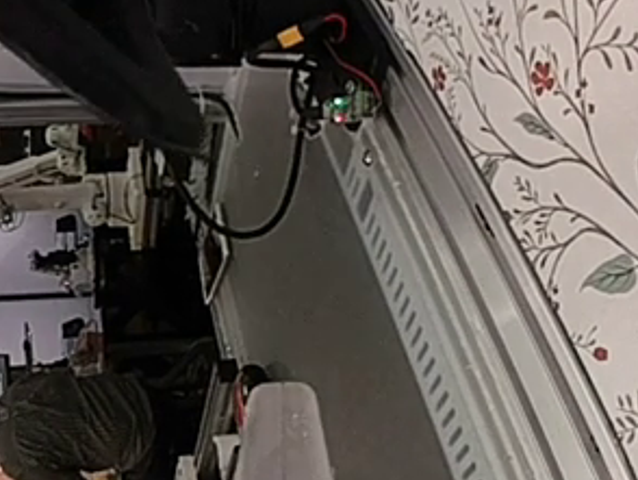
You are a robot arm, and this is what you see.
**Is the point at (x=20, y=333) nearer the camera than the point at (x=7, y=79), or is it the reverse?
1) the point at (x=7, y=79)
2) the point at (x=20, y=333)**
1) the point at (x=7, y=79)

**Need the camera-distance difference: the point at (x=113, y=428) minus the point at (x=591, y=361).
1) 2.41 meters
2) 3.43 meters**
1) 2.41 meters

**Which is closer to the camera if you compare the point at (x=458, y=470) and the point at (x=226, y=383)?
1) the point at (x=458, y=470)
2) the point at (x=226, y=383)**
1) the point at (x=458, y=470)

**How far do you reckon the point at (x=20, y=333) is from the point at (x=7, y=79)?
1) 1.97 meters
2) 5.53 meters
3) 3.30 meters**
3) 3.30 meters

**Tell me how far into the scene the point at (x=226, y=285) sits, measured from the camera.
1) 8.01 meters
2) 0.89 meters
3) 3.85 meters
4) 1.85 meters**
2) 0.89 meters

